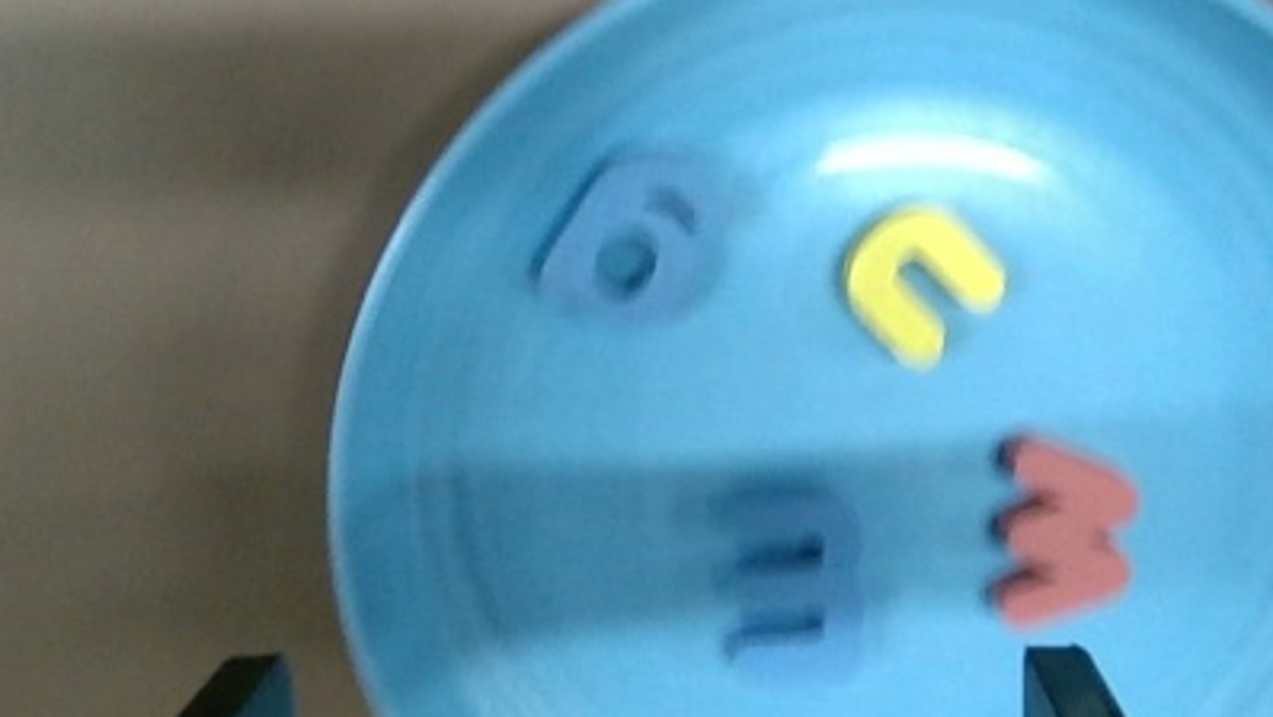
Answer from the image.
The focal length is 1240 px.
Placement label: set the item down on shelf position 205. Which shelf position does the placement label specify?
Shelf position 205.

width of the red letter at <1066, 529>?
0.023 m.

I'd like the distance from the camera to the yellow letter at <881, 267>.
0.213 m.

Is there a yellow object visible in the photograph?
Yes, a yellow object is visible.

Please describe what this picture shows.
The picture shows a round blue plate on a brownish surface, holding two blue letter-shaped pieces, one yellow piece and one red piece, with the tips of a gripper at the lower edge.

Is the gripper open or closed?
The gripper is open.

